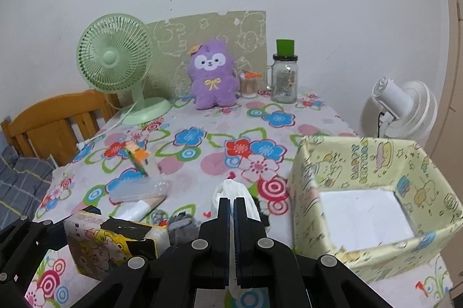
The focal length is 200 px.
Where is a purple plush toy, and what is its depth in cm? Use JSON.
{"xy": [212, 76], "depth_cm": 53.6}
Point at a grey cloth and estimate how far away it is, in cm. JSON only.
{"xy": [180, 221], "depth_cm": 21.8}
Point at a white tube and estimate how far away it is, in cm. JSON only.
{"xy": [140, 210], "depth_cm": 26.6}
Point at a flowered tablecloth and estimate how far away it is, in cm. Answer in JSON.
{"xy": [218, 138], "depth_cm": 43.2}
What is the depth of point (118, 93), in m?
0.667
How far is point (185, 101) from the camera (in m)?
0.640
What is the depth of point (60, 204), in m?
0.286
